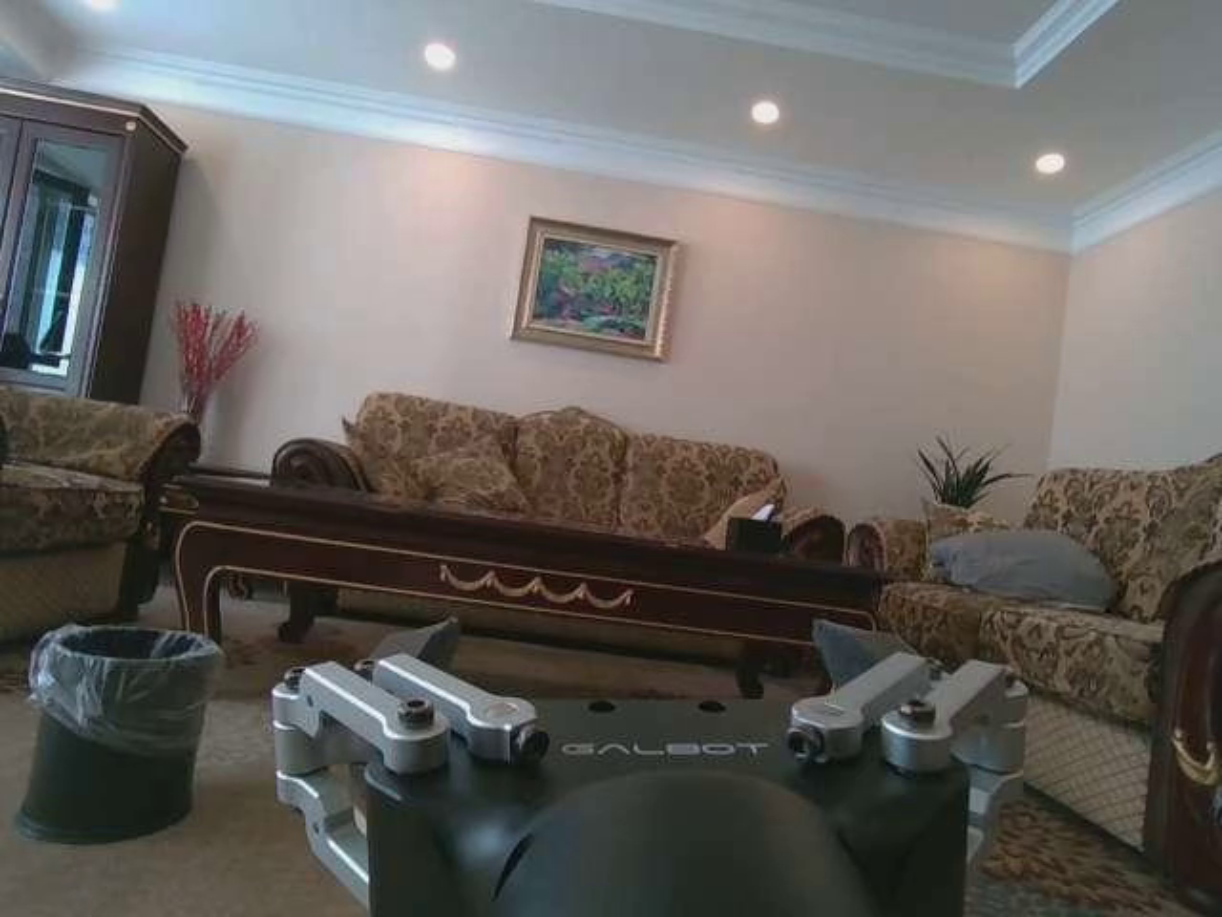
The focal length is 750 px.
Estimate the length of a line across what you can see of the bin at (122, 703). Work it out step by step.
True size ≈ 33.6 cm
Edge pixels: (112, 841), (128, 628)
Size in pixels = √((128 - 112)² + (841 - 628)²) = 214 px
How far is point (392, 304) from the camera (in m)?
3.87
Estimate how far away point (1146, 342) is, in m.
3.52
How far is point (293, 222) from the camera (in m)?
3.85
